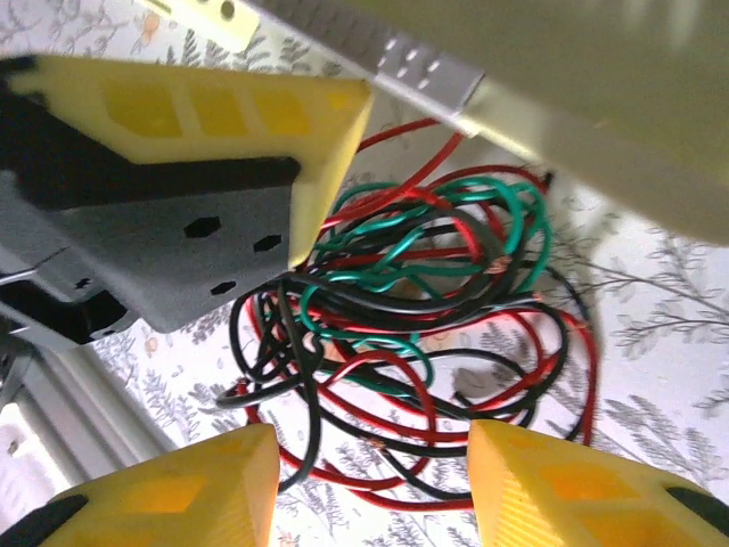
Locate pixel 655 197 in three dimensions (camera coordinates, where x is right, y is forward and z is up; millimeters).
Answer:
(52, 79, 14)

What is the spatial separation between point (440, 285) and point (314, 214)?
101 millimetres

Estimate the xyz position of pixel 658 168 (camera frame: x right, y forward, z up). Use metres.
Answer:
(0.052, 0.079, 0.019)

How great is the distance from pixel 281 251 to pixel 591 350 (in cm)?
11.8

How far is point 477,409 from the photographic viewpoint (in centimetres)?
16.8

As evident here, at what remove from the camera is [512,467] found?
0.228ft

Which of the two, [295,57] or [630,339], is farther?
[295,57]

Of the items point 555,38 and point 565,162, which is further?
point 555,38

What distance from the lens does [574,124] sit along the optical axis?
8.5 centimetres

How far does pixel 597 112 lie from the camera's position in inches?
6.13

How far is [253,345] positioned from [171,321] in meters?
0.13

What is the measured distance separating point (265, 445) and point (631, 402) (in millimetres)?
129

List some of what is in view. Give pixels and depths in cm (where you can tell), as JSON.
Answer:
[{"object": "counter", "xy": [661, 342], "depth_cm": 14.7}, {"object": "cables", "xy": [422, 308]}]

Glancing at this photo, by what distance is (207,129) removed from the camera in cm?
6.8

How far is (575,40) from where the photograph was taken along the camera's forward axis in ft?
0.52

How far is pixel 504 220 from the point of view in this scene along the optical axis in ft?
0.55

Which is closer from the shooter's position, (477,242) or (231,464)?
(231,464)

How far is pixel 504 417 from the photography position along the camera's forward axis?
0.16 meters
